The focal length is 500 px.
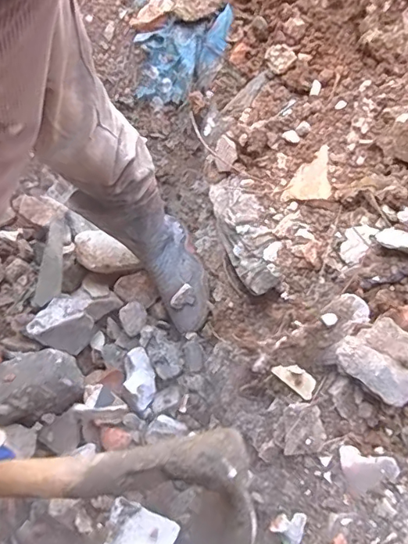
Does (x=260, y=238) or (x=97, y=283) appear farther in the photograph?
(x=97, y=283)

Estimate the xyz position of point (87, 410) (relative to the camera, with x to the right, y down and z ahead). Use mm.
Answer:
(-212, 253, 927)

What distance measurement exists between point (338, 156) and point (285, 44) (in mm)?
255

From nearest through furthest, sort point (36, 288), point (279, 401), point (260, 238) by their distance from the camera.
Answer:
point (279, 401), point (260, 238), point (36, 288)

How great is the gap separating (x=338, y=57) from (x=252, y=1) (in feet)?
0.665

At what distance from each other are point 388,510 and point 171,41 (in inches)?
36.05

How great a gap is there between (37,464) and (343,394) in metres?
0.424

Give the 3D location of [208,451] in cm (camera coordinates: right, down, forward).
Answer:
(0.5, 19.5, 54.6)

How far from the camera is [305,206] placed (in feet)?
2.766

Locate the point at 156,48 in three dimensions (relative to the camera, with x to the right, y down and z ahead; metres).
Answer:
(-0.096, -0.454, 1.030)

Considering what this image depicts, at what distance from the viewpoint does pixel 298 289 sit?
0.808 m

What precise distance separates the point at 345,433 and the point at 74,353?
0.596m

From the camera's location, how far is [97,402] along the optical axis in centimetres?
96.8

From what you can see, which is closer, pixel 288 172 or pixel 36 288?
pixel 288 172

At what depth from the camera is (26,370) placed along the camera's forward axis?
98.1 cm

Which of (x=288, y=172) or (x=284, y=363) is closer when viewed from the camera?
(x=284, y=363)

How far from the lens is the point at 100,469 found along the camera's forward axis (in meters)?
0.519

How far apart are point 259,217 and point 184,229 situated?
253 mm

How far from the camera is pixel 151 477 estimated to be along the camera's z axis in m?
0.534

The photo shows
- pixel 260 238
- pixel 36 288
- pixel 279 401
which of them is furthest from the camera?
pixel 36 288

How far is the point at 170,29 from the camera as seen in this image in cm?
102.0

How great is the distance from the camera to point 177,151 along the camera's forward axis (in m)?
1.102

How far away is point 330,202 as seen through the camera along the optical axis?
0.819 m
